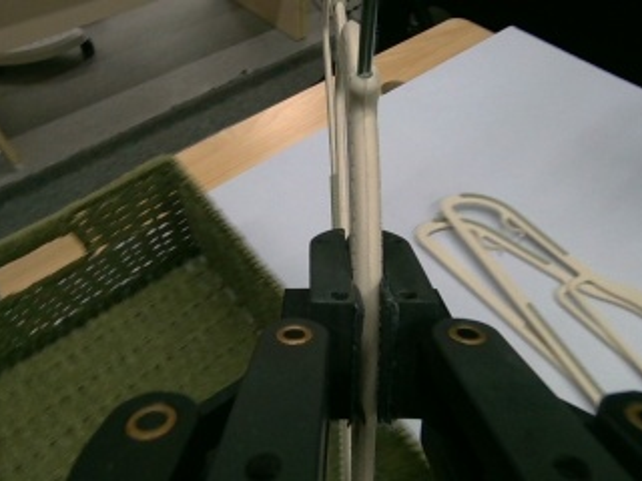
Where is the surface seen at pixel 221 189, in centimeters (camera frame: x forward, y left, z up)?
(47.9, 11.0, 5.6)

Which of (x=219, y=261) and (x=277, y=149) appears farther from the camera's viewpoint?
(x=277, y=149)

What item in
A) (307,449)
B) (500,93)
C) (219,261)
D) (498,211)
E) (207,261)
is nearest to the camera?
(307,449)

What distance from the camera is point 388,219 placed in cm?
46.1

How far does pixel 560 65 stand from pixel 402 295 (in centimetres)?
70.7

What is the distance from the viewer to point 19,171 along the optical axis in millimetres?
1293

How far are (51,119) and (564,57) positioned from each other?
59.38 inches

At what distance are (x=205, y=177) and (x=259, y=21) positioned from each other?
1596 millimetres

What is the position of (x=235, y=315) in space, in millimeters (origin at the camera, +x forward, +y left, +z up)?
(382, 75, -66)

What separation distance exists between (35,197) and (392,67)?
1150 mm

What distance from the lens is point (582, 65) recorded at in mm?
646

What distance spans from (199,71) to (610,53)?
1.31 m

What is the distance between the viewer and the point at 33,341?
359 mm

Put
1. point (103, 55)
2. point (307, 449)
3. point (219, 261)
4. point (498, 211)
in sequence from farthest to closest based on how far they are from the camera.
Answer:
point (103, 55)
point (498, 211)
point (219, 261)
point (307, 449)

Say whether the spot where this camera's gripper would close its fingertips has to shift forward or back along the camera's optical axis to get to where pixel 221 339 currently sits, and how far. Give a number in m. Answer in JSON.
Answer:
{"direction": "forward", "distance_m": 0.256}

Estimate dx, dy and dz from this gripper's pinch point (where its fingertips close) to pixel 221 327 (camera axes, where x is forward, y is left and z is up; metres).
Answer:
(0.262, 0.093, -0.068)

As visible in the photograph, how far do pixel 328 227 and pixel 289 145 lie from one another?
15.4 centimetres

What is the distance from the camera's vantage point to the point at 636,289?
415 millimetres

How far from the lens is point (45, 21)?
1.17 meters

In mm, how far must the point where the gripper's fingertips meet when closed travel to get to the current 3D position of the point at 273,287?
169

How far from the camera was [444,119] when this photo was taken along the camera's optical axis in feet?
1.84

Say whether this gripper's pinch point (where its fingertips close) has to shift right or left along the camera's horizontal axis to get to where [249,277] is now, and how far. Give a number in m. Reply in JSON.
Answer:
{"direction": "left", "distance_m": 0.059}

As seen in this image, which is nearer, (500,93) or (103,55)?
(500,93)

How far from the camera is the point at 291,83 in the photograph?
1643 millimetres

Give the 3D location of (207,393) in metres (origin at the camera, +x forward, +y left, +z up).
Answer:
(0.341, 0.090, -0.121)

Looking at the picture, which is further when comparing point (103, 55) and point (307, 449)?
point (103, 55)

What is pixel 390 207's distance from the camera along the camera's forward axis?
471 millimetres
